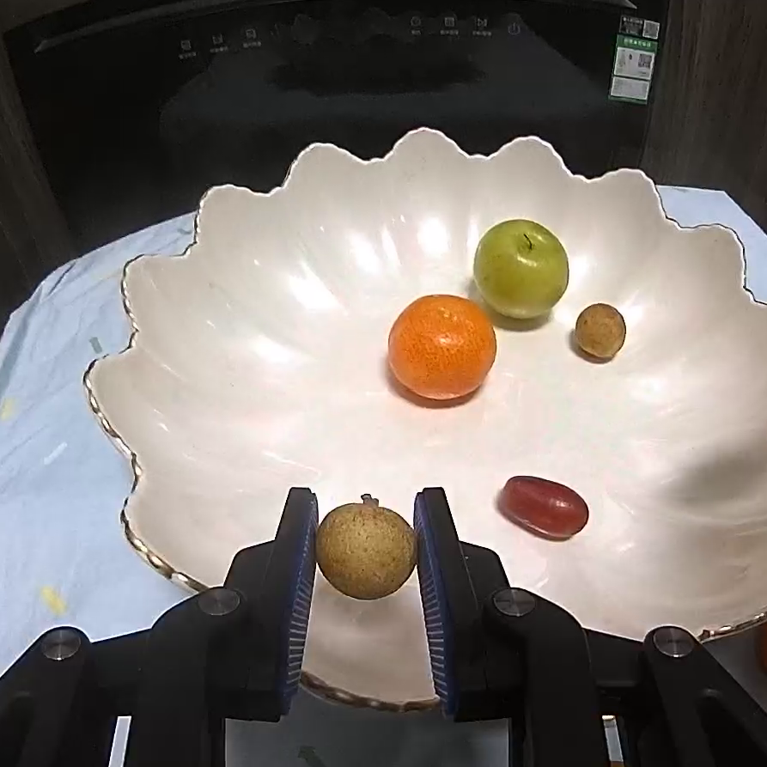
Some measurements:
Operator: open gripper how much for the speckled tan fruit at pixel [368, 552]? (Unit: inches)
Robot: approx. 0.9in
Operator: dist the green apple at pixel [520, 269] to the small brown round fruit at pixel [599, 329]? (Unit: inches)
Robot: approx. 1.8in
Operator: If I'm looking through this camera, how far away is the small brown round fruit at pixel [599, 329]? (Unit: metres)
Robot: approx. 0.227m
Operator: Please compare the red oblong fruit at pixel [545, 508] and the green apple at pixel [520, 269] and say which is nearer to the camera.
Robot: the red oblong fruit
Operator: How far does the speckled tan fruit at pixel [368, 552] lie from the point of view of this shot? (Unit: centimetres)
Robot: approx. 10.1cm
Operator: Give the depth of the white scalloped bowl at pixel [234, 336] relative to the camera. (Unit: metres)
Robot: approx. 0.234m
